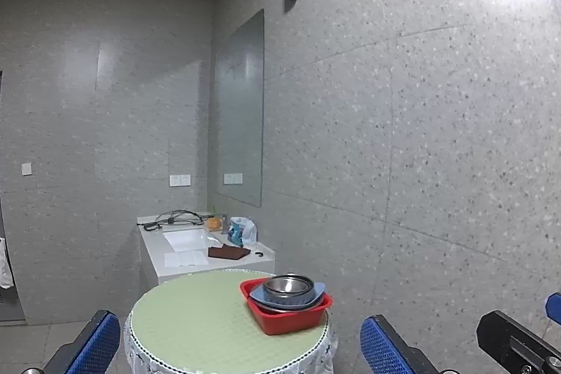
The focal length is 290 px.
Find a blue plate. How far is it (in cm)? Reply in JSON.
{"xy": [318, 292], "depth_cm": 77.6}
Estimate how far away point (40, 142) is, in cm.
172.5
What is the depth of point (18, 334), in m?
1.79
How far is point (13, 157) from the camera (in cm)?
164.6
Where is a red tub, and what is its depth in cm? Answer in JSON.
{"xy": [292, 319], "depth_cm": 71.0}
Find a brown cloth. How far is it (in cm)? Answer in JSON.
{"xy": [228, 253], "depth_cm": 154.7}
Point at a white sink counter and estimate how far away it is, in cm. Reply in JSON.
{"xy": [159, 248], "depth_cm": 165.2}
